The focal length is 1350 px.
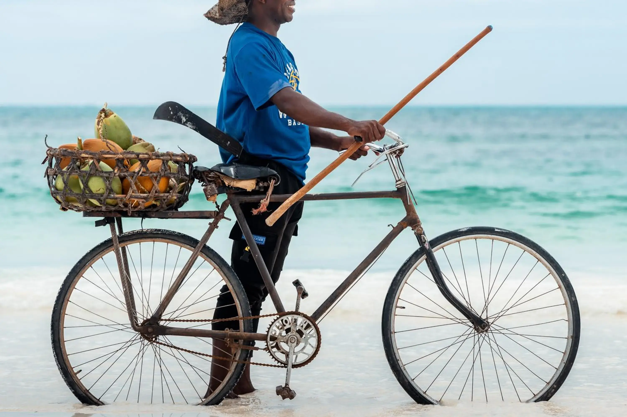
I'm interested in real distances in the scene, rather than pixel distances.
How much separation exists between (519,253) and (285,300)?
4.55 meters

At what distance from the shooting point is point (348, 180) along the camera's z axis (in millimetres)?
29734

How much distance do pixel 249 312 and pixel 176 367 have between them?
1998mm

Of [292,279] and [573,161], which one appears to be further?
[573,161]

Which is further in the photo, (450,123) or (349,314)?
(450,123)

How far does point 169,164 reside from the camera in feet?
17.0

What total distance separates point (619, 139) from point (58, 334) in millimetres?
47797

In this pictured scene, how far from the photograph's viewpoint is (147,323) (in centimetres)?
559

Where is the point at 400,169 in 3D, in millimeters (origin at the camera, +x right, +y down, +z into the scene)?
(354, -161, 5523)

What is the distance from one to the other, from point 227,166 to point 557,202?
67.7ft

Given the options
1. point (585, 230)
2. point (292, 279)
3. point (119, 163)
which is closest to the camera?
point (119, 163)

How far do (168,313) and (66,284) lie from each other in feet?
1.41

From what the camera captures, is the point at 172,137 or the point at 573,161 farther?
the point at 172,137

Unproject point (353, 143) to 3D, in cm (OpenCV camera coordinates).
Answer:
(15, -25, 523)

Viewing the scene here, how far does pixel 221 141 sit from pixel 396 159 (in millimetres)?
731

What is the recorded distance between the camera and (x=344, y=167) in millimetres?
31875

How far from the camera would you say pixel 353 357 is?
8.00 metres

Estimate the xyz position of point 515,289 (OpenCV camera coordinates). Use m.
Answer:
(1.70, 0.68, 11.42)

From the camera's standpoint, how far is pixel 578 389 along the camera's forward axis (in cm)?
670

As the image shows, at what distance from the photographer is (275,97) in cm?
513

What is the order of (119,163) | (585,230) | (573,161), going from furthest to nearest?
1. (573,161)
2. (585,230)
3. (119,163)

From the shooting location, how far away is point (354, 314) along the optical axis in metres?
9.93

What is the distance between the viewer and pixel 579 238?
18.7 m
